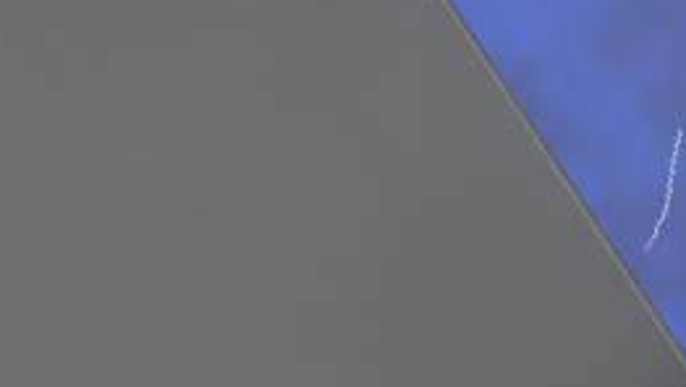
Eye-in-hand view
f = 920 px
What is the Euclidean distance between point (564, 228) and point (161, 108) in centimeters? 5 centimeters
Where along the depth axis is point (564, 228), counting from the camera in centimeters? 12 centimeters
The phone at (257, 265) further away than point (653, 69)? nope
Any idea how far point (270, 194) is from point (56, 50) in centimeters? 3 centimeters
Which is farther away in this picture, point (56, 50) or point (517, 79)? point (517, 79)
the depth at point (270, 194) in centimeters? 11 centimeters
